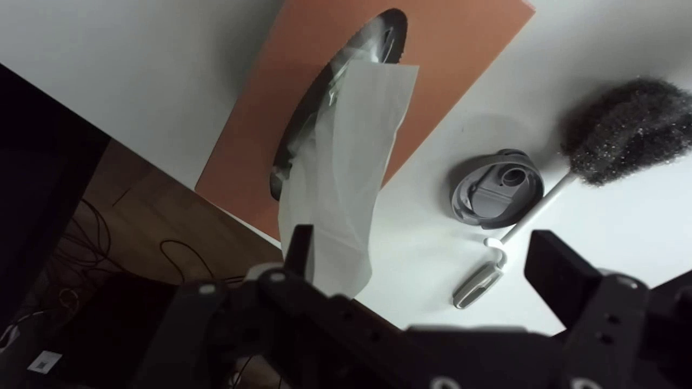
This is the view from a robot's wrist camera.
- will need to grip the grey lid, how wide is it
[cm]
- 9.2 cm.
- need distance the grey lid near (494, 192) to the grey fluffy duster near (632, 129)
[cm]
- 12.1 cm.
